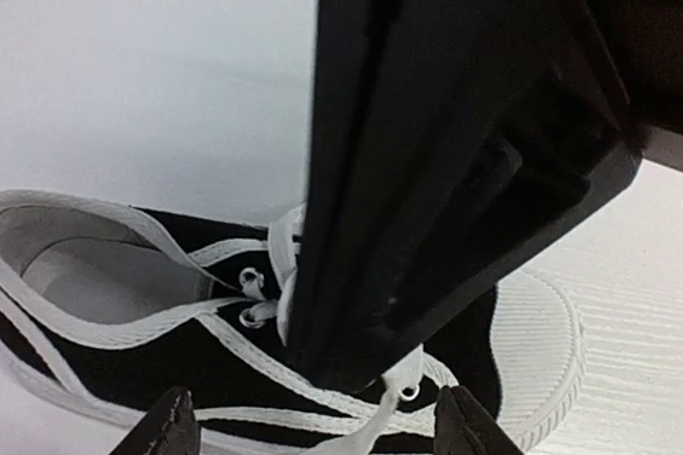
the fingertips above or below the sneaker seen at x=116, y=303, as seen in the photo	below
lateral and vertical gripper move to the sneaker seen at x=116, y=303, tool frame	left: 79 mm / down: 35 mm
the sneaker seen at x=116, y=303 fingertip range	112 mm
